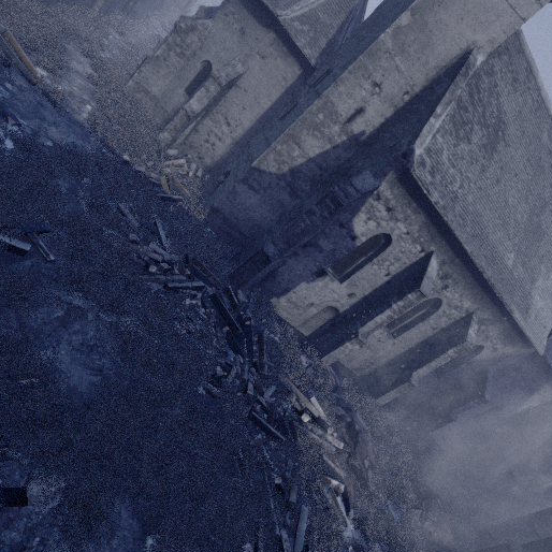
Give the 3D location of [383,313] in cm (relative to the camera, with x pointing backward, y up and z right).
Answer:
(-1339, -140, 407)

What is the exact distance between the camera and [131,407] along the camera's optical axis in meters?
6.08

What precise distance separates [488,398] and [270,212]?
1419 centimetres

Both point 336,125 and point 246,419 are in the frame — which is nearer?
point 246,419

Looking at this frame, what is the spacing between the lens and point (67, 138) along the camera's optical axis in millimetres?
10253

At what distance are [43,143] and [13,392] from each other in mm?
7492

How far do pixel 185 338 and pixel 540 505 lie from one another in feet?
76.2

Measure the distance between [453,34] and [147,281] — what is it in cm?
1245

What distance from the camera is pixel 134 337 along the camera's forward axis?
7327 mm

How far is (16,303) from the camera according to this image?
5928 mm

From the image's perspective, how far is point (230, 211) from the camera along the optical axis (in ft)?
46.0

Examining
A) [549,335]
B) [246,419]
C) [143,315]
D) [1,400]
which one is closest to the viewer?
[1,400]

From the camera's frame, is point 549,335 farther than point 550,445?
No

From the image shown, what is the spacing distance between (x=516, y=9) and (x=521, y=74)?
2941mm

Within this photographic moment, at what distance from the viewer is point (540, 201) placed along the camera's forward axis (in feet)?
51.1

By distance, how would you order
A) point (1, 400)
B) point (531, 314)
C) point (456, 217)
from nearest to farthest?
point (1, 400), point (456, 217), point (531, 314)

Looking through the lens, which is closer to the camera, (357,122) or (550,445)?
(357,122)

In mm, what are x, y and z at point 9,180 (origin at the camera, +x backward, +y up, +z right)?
(-6918, 2010, -5645)

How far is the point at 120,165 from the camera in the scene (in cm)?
1126

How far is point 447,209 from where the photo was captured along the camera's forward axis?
11931mm

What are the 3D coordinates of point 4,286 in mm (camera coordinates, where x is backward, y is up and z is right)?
(-5790, -177, -4794)

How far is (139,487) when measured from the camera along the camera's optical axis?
5514 millimetres

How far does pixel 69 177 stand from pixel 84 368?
18.8 ft
